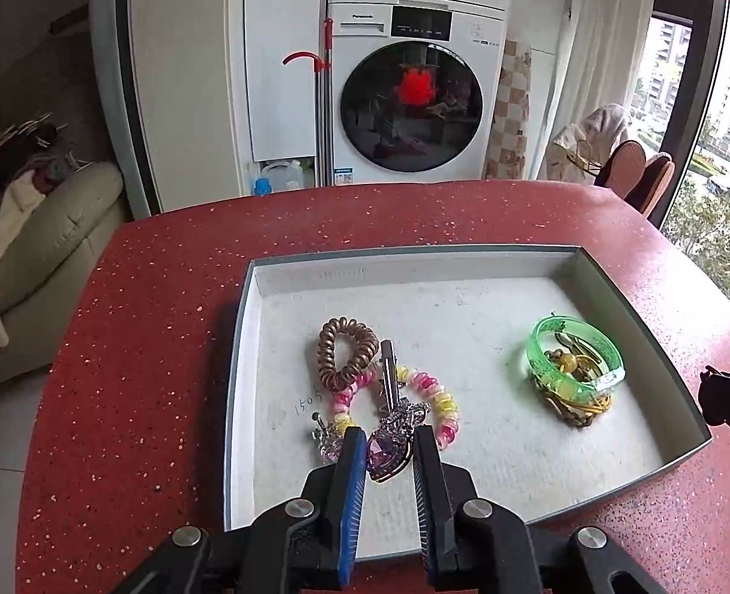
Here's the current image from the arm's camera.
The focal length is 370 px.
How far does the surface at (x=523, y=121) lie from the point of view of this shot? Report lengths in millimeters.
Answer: Approximately 1259 millimeters.
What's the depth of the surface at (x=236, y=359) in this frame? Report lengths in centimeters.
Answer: Approximately 20.4 centimeters.
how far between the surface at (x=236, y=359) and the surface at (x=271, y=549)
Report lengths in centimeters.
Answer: Approximately 15.5 centimeters.
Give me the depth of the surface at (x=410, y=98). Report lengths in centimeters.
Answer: Approximately 112.1 centimeters.
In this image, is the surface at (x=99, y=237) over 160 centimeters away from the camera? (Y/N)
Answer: N.
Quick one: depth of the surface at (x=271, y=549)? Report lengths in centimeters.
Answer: Approximately 6.1 centimeters.
